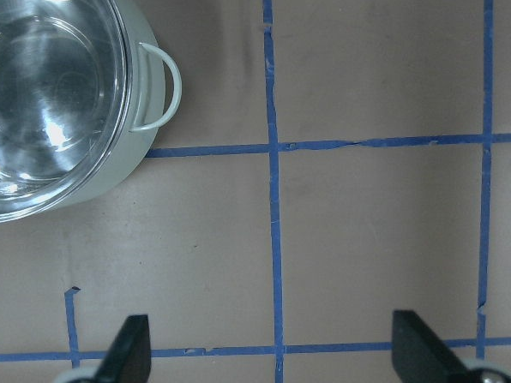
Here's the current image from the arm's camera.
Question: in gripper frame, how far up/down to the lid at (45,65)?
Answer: You'd move 14.2 cm up.

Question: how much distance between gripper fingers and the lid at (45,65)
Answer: The lid at (45,65) is 35.7 cm away.

